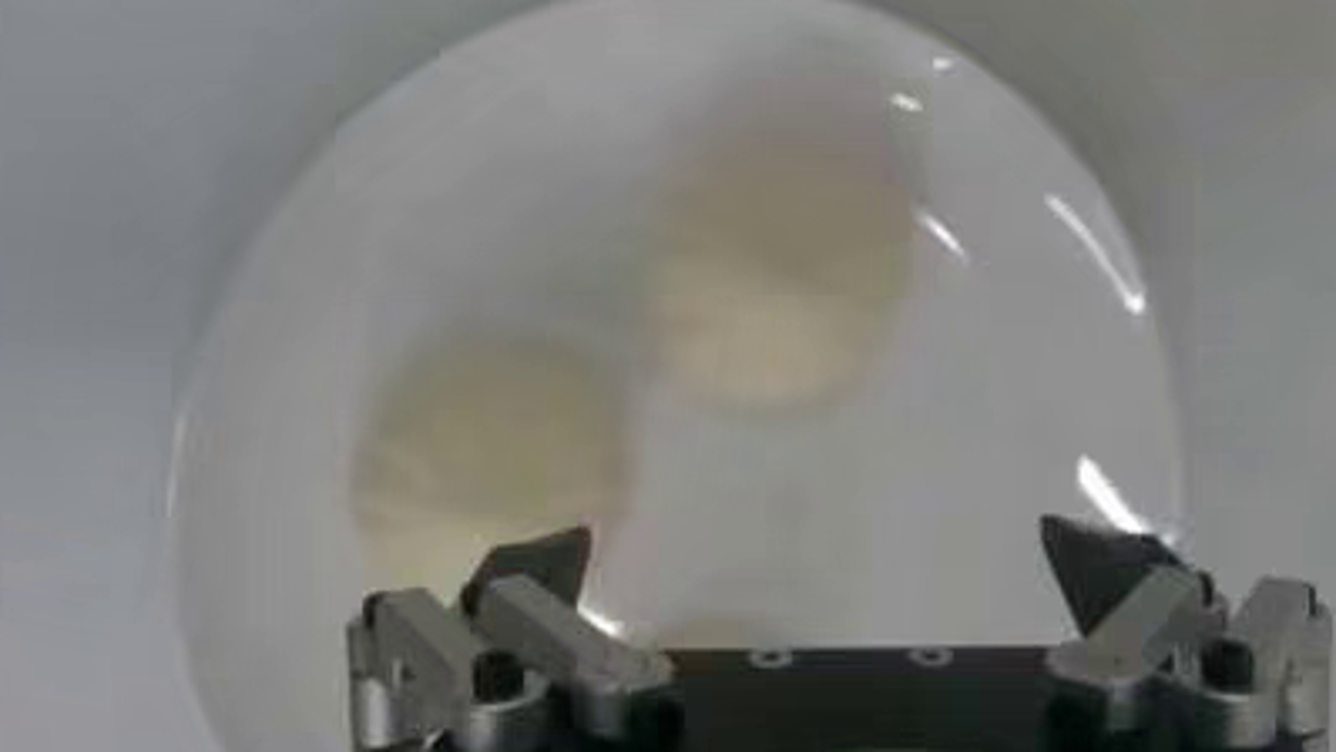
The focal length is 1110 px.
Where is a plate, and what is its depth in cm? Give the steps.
Pixel: (814, 488)
Opposite edges: (172, 557), (1106, 209)
Apparent size = sqrt((1106 - 172)^2 + (557 - 209)^2) = 997 px
Real size ≈ 30.2 cm
Distance = focal length * real size / apparent size = 1110 * 30.2 / 997 = 33.6 cm
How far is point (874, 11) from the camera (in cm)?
34.3
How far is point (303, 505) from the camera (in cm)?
31.9
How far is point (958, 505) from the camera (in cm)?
37.7
